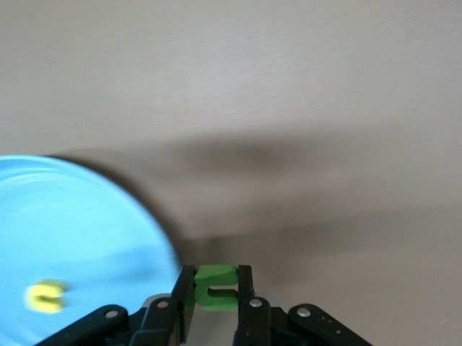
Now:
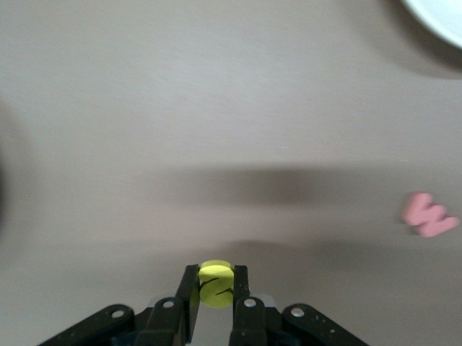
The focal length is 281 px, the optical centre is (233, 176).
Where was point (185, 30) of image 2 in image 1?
[395, 82]
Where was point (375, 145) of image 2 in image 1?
out of view
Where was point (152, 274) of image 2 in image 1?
[360, 333]
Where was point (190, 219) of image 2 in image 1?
[401, 273]
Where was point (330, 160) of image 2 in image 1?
out of view
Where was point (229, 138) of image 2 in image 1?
[442, 187]
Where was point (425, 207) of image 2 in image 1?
out of view
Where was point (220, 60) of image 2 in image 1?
[434, 108]
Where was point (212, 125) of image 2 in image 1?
[425, 176]
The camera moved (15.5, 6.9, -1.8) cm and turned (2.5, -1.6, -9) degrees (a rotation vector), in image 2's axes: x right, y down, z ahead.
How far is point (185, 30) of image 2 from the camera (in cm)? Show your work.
Match in image 1: (395, 82)
Lens distortion: small
Without the rotation = (395, 82) rotated by (-2.5, 1.6, 9) degrees = (416, 121)
Parallax in x = 416 - 185 = 231 px
Pixels from centre = 416 - 233 = 183 px
Depth = (focal length * move right - pixels from centre * move ahead) / parallax = (281 * 15.5 - 183 * (-1.8)) / 231 = (4355.5 - (-329.4)) / 231 = 4684.9 / 231 = 20.3 cm
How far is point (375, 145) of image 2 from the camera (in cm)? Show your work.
Match in image 1: out of view, so can't triangulate
Estimated depth ~ 20.5 cm
